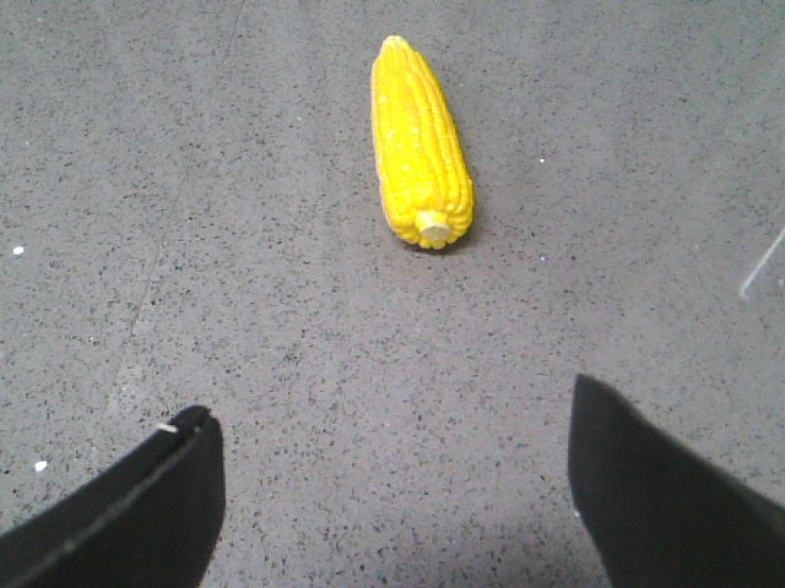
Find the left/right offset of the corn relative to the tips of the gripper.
Right: 1.3 cm

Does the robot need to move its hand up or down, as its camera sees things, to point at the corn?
Up

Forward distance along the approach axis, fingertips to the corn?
22.4 cm

